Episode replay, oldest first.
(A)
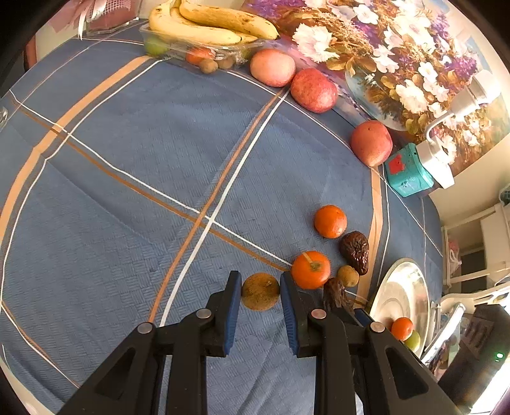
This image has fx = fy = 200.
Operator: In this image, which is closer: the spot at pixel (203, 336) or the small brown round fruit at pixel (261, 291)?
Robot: The spot at pixel (203, 336), I think.
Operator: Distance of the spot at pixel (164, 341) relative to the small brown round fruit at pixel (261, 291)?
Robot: Looks like 2.5 inches.
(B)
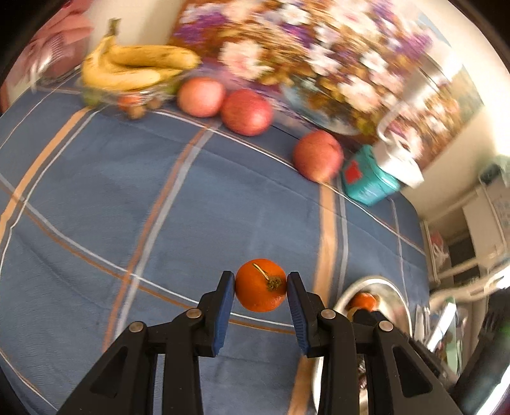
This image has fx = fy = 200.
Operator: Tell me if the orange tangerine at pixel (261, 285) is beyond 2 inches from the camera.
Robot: Yep.
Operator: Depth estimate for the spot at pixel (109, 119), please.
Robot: The depth is 7.6 inches.
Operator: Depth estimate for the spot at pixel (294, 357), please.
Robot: Roughly 6.8 inches from the viewpoint.
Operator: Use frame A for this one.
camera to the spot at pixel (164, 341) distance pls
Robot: About 2.3 inches from the camera.
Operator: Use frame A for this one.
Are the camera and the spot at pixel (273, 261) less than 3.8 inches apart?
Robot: Nope.
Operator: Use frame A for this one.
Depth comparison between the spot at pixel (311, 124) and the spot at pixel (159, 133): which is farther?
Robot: I think the spot at pixel (311, 124).
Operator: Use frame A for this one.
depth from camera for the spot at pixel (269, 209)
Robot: Roughly 7.6 inches.
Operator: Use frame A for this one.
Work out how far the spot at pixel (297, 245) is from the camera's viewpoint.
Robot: 7.6 inches or so.
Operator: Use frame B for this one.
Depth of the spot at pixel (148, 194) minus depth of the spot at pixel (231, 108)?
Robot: About -2.4 inches.
